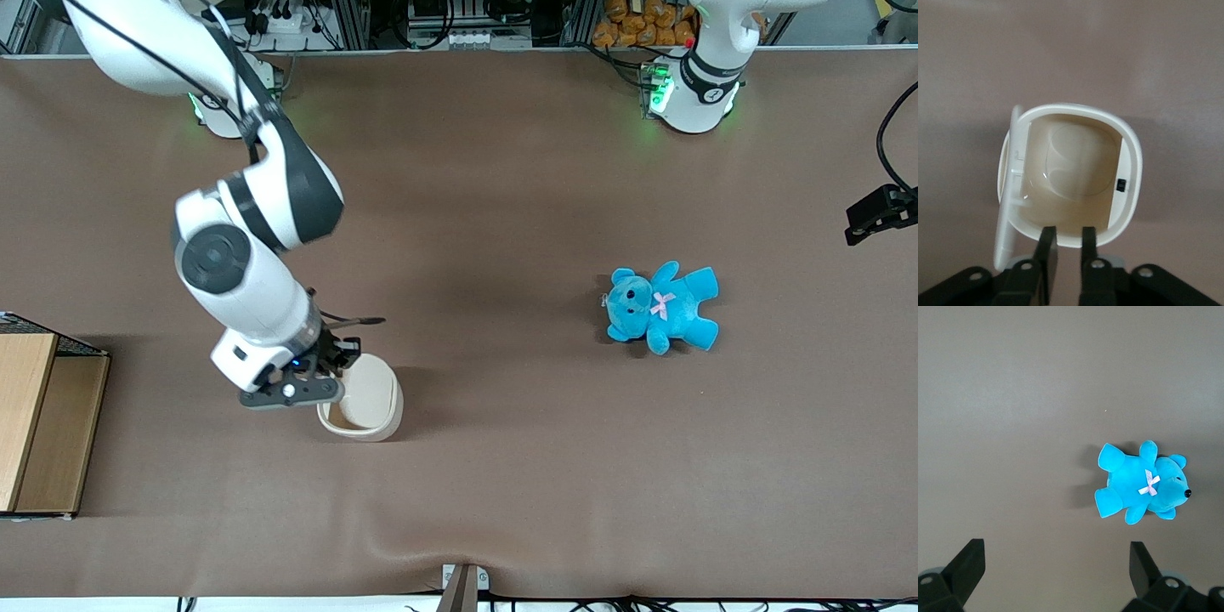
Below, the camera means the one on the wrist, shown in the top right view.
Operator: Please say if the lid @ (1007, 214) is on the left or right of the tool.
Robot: I'm going with left.
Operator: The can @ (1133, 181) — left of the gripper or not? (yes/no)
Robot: no
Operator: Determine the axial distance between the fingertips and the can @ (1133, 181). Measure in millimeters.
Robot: 106 millimeters along the approach axis.
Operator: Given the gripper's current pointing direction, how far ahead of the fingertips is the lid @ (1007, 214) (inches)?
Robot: 4.3 inches in the pointing direction.
